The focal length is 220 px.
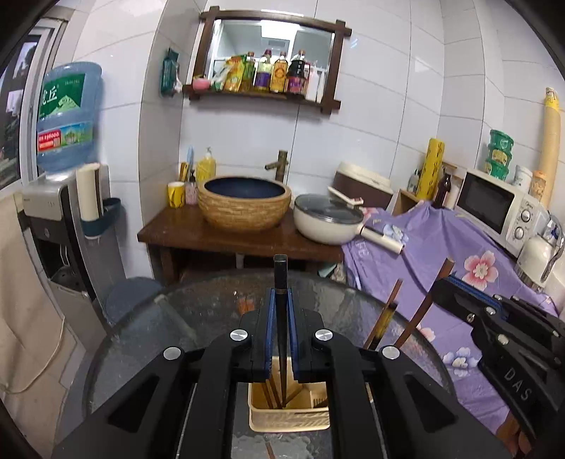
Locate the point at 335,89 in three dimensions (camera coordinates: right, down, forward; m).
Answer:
(0.274, -0.754, 0.893)

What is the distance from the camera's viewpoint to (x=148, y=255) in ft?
2.652

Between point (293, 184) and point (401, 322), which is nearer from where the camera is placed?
point (401, 322)

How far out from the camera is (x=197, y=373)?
0.065 m

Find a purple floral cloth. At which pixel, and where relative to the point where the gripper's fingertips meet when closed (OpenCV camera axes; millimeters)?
[441,247], offset (697, 8, 628)

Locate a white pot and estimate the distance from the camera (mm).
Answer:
[328,219], 739 mm

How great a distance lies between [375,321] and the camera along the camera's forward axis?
1.635ft

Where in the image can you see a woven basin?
(245, 203)

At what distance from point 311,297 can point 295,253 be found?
232 mm

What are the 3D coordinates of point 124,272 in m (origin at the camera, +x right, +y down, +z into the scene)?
(-0.765, 0.171, 0.839)

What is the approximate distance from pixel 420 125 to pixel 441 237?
2.327 ft

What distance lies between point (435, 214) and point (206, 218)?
103.6 cm

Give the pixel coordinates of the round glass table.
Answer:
(148,338)

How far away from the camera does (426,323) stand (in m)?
0.604

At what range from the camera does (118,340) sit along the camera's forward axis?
12.47 inches

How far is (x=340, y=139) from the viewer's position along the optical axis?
1025 mm

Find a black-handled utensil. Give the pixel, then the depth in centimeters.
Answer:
[280, 282], 11.8 centimeters

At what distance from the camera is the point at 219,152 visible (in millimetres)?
1014

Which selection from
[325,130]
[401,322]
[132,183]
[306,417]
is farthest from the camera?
[325,130]

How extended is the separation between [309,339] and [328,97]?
43.37 inches

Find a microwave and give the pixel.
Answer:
[502,212]

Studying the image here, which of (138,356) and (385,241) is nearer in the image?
(138,356)

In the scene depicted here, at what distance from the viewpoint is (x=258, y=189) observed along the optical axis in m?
0.992
